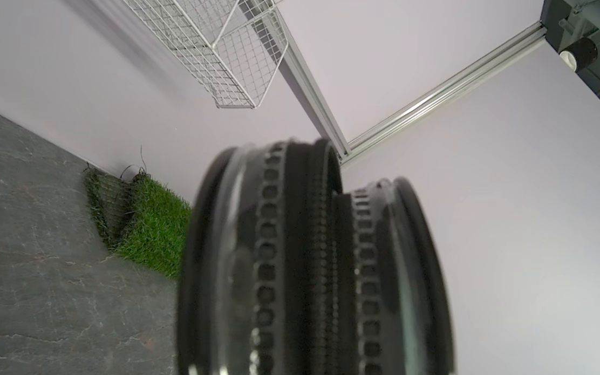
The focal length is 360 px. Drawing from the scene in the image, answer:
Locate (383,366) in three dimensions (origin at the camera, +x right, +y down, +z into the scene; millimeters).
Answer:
(14, 27, 57)

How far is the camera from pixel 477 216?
77.1cm

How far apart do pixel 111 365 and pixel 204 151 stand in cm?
41.0

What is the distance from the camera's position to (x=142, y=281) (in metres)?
0.60

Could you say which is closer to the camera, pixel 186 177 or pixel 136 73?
pixel 136 73

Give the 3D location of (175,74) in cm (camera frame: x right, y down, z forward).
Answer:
(-20.1, -17.0, 62.1)

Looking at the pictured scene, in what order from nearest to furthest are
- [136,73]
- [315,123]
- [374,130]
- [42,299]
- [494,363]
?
1. [42,299]
2. [136,73]
3. [494,363]
4. [315,123]
5. [374,130]

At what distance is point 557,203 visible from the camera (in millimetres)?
723

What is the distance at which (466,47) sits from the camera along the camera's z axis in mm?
848

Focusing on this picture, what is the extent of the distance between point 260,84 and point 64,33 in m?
0.30

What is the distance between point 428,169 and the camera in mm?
858

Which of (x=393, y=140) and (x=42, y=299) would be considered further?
(x=393, y=140)

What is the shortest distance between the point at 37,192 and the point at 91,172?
11.7cm

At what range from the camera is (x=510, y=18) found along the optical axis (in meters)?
0.84

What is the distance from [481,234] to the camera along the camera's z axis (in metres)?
0.75

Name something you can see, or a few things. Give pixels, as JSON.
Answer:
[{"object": "case", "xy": [313, 345]}]

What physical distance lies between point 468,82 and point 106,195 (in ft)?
2.71

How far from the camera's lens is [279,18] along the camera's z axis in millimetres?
598
